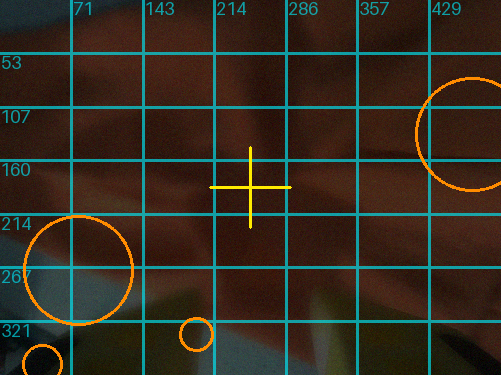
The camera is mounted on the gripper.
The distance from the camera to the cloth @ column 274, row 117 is 16 centimetres.
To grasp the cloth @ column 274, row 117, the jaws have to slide right.
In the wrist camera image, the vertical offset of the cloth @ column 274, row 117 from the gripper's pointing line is 3 centimetres up.
